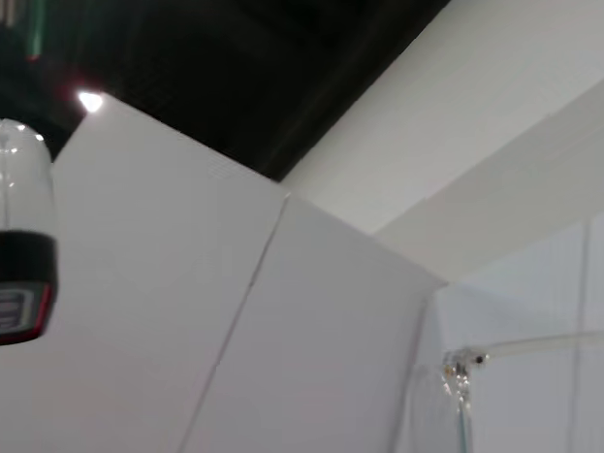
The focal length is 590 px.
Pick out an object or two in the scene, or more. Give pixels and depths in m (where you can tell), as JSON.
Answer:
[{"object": "clear glasses", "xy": [476, 366]}, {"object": "ceiling", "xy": [243, 61], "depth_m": 3.222}]

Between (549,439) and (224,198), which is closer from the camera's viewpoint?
(549,439)

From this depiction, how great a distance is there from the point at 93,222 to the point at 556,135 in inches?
35.29

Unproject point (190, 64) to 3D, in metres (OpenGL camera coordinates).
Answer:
(-0.628, 0.913, -3.334)

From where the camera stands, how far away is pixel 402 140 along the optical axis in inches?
74.51

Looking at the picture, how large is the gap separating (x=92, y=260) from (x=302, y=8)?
2.255 metres

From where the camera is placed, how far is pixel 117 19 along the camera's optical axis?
10.411 ft

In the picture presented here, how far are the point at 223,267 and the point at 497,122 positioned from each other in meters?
0.785

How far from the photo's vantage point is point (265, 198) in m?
1.106

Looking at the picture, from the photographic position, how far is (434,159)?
1607 mm

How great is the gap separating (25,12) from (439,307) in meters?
2.904

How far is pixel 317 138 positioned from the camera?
9.741 ft

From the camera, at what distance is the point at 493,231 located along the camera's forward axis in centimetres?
119.2

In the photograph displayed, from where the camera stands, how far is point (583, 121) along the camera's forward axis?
1132mm

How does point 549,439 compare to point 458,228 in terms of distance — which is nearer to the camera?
point 549,439

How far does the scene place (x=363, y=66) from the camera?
2.720 metres

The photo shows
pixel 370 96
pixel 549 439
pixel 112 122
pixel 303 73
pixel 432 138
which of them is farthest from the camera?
pixel 303 73

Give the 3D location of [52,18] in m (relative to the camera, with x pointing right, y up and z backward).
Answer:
(-1.347, 1.123, -3.224)
